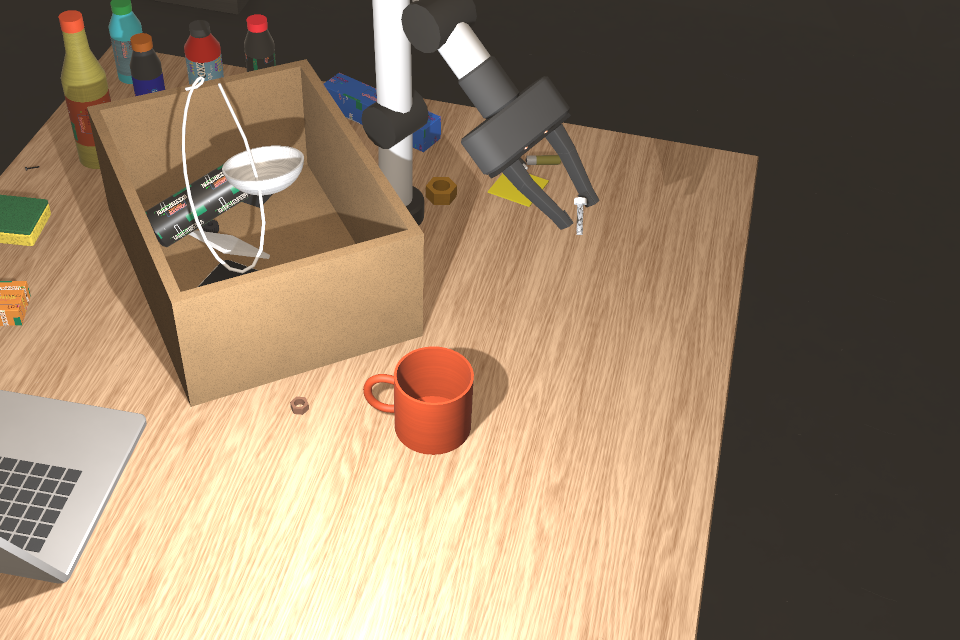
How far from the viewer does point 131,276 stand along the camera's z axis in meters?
1.63

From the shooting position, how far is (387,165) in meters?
1.65

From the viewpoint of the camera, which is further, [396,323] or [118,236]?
[118,236]

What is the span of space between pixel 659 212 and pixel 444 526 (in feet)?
2.06

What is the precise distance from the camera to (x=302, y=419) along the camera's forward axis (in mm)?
1465

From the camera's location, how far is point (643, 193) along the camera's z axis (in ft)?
5.90

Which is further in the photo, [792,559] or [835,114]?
[835,114]

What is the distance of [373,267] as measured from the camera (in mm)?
1454

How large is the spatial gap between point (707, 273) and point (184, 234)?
694mm

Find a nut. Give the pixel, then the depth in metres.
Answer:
(441, 191), 1.750 metres

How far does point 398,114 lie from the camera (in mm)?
1586

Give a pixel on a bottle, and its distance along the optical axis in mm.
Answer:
[121,36], 1883 mm

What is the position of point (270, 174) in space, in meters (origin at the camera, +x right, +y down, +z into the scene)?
(-0.270, -0.187, 1.598)

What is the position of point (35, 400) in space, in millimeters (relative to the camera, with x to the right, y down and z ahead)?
(-521, 94, 1454)

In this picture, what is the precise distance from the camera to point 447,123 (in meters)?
1.90

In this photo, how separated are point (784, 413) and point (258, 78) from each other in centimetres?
126.1

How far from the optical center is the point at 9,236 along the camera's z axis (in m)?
1.65

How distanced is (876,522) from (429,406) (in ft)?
3.87

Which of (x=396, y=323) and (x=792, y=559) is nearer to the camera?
(x=396, y=323)
